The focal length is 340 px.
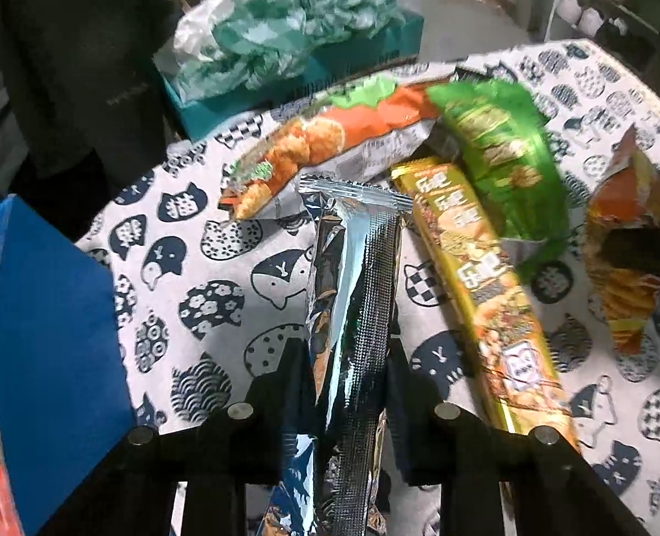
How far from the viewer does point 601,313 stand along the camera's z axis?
0.17 m

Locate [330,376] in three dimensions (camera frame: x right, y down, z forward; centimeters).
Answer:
(0.0, 3.4, 10.1)

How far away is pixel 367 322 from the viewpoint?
107mm

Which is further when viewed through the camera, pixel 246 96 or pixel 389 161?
pixel 246 96

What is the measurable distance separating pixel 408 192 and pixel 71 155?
46.7 cm

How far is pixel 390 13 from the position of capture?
306 mm

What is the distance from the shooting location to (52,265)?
0.15 m

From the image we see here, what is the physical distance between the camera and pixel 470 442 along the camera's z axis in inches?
2.53

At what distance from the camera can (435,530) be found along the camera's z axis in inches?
5.09

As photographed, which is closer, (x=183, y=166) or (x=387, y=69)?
(x=183, y=166)

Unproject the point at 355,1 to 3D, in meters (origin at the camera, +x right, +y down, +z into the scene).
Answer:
(0.025, -0.283, 0.274)

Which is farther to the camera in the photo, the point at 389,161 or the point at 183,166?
the point at 183,166

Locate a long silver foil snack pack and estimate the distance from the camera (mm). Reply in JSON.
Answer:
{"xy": [351, 308], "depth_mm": 106}

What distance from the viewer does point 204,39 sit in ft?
1.11

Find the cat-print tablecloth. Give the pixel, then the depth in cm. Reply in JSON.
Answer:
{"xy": [210, 297], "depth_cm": 19.2}

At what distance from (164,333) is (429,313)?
159mm

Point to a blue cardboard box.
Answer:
(41,308)

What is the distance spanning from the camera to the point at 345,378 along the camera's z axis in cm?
10.2

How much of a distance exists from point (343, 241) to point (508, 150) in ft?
0.37

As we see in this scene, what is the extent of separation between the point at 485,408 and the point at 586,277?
0.406 ft
